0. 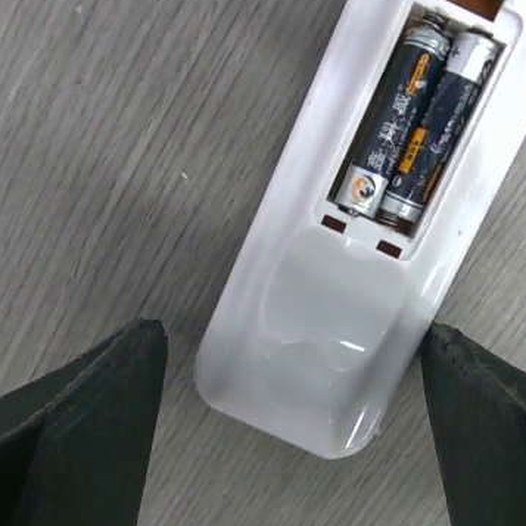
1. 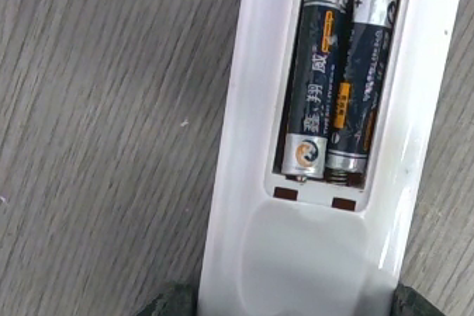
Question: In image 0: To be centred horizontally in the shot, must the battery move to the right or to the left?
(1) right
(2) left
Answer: 2

